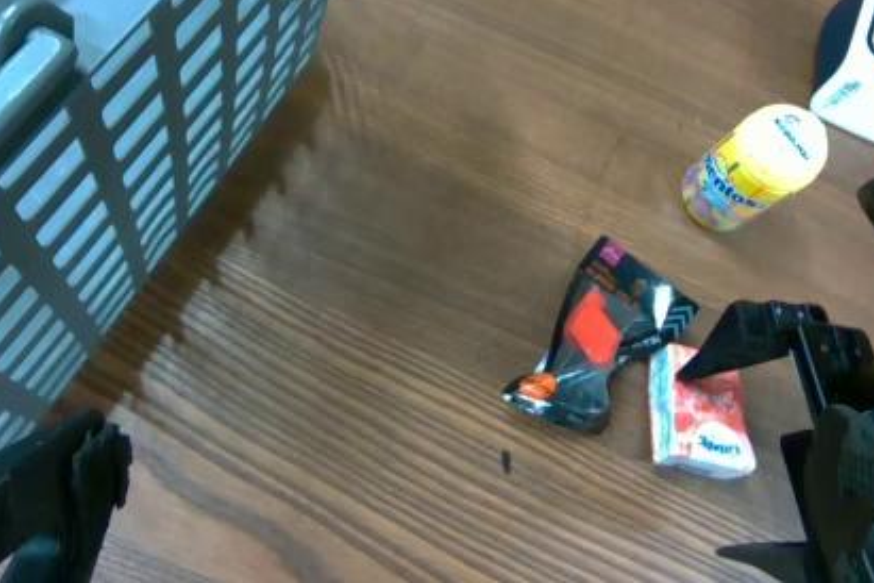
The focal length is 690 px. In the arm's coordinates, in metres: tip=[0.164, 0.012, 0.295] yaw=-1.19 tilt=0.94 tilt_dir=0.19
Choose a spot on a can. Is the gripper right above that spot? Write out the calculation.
Can: at (764, 160)
Going straight down, the gripper lands at: (314, 516)
Offset right in the picture ~ 0.256 m
Offset up in the picture ~ 0.207 m
Picture right, in the arm's axes = (cos(yaw), sin(yaw)) = (cos(-1.19), sin(-1.19)) = (0.372, -0.928)
Picture up, in the arm's axes = (-sin(yaw), cos(yaw)) = (0.928, 0.372)
Move = offset right * picture right + offset up * picture up = 0.256 * (0.372, -0.928) + 0.207 * (0.928, 0.372) = (0.287, -0.161) m
New position = tip + move = (0.164, 0.012) + (0.287, -0.161) = (0.451, -0.149) m
Distance to move = sqrt(0.287**2 + (-0.161)**2) = 0.329 m
Lined up (within 0.02 m)? 0.329 >= 0.02, so no
